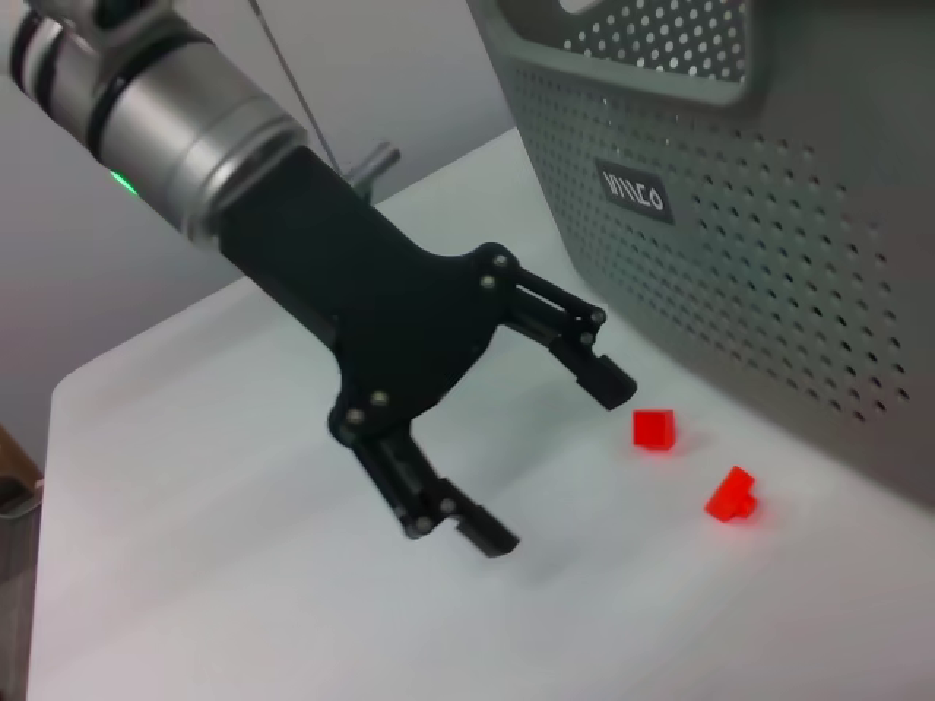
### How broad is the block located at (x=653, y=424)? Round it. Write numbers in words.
two centimetres

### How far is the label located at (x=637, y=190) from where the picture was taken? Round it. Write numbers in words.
thirty-six centimetres

